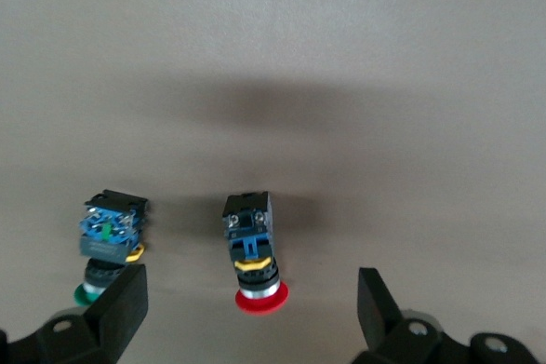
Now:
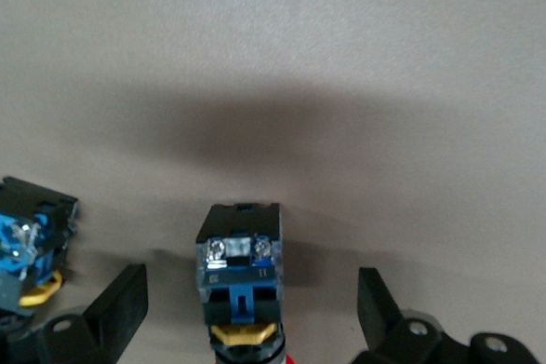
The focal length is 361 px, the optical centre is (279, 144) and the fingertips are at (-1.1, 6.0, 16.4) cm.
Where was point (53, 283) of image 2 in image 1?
[140, 249]
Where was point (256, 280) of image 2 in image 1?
[257, 234]
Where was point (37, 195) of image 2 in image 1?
[127, 199]
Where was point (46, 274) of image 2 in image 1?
[135, 244]
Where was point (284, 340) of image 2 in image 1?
[277, 267]
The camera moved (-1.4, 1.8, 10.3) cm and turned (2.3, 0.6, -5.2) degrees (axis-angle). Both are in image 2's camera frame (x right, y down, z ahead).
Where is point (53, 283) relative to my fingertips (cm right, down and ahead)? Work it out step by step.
Same point in image 1: (140, 249)
Lens distortion: small
Without the rotation = (140, 249) rotated by (-2.3, -0.6, 5.2) degrees = (124, 252)
Disparity in x = 124 − 53 = 71 px
Pixels from centre = 124 − 279 = -155 px
Depth = (focal length × move right − pixels from centre × move ahead) / disparity = (361 × (-1.4) − (-155) × 10.3) / 71 = (-505.4 − (-1596.5)) / 71 = 1091.1 / 71 = 15.4 cm
Right of the camera = (x − centre x) × depth / focal length = (53 − 279) × 15.4 / 361 = -9.6 cm
Down from the camera = (y − centre y) × depth / focal length = (283 − 144) × 15.4 / 361 = 5.9 cm
Offset = (right, down, depth) − fingertips = (-9.6, 5.9, 15.4) − (-1.1, 6.0, 16.4) = (-8.5, -0.1, -1.0) cm
Would closing now pinch that exact spot? no
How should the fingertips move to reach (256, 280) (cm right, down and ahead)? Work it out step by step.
Same point in image 1: (257, 234)
Lens distortion: small
Without the rotation = (257, 234) rotated by (-2.3, -0.6, 5.2) degrees = (244, 247)
Disparity in y = 247 − 280 = -33 px
Pixels from centre = 247 − 144 = 103 px
Depth = (focal length × move down − pixels from centre × move ahead) / disparity = (361 × 1.8 − 103 × 10.3) / (-33) = (649.8 − 1060.9) / (-33) = -411.1 / (-33) = 12.5 cm
Right of the camera = (x − centre x) × depth / focal length = (256 − 279) × 12.5 / 361 = -0.8 cm
Down from the camera = (y − centre y) × depth / focal length = (280 − 144) × 12.5 / 361 = 4.7 cm
Offset = (right, down, depth) − fingertips = (-0.8, 4.7, 12.5) − (-1.1, 6.0, 16.4) = (0.3, -1.3, -3.9) cm
Would closing now pinch that exact spot? maybe
